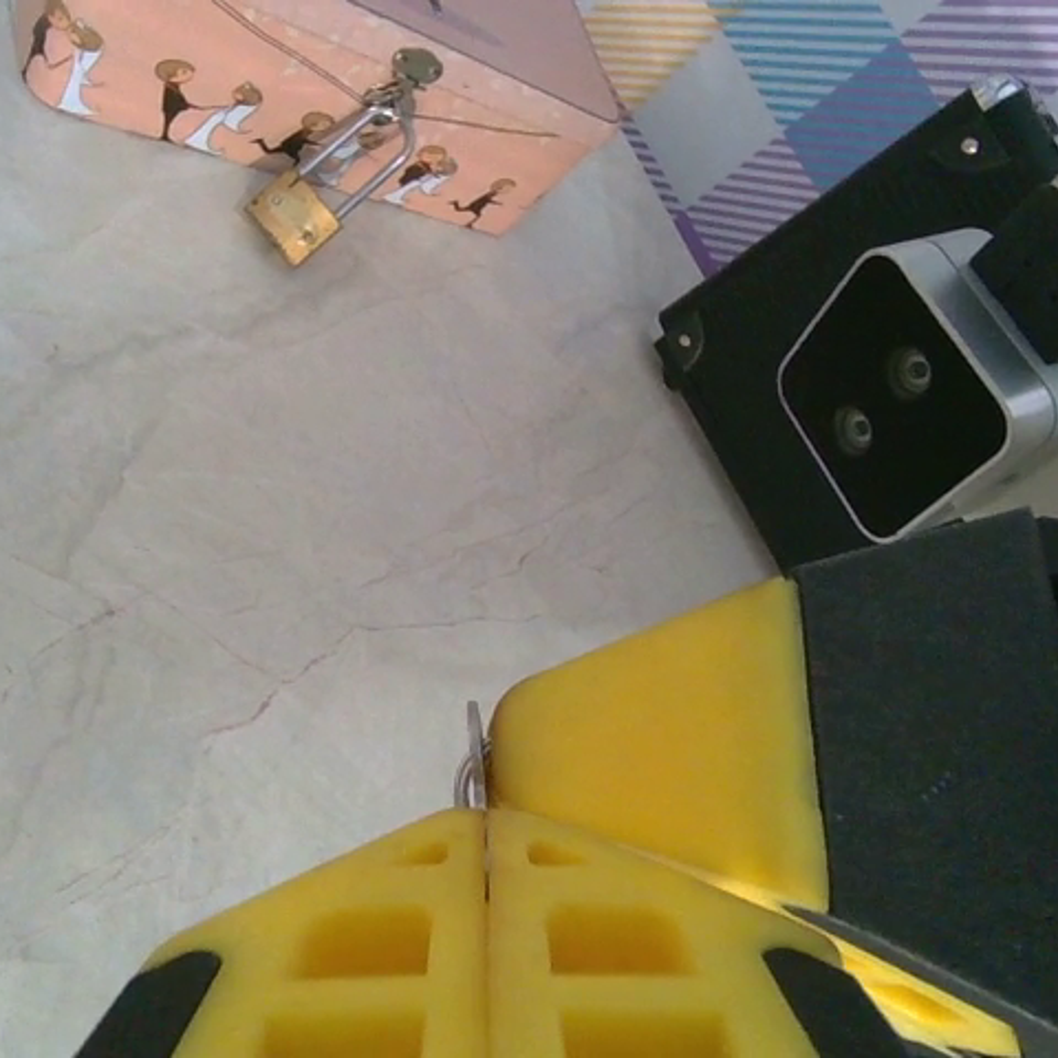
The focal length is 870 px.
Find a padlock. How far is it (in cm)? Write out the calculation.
Position in the image: (289, 210)
Edges: (272, 239), (442, 67)
Span in the image = sqrt((442 - 272)**2 + (239 - 67)**2) = 242 px
Actual span ~ 9.4 cm
Distance from the camera = focal length * actual span / span in the image = 870 * 9.4 / 242 = 33.8 cm
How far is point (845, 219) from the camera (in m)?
0.41
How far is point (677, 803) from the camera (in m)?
0.09
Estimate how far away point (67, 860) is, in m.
0.22
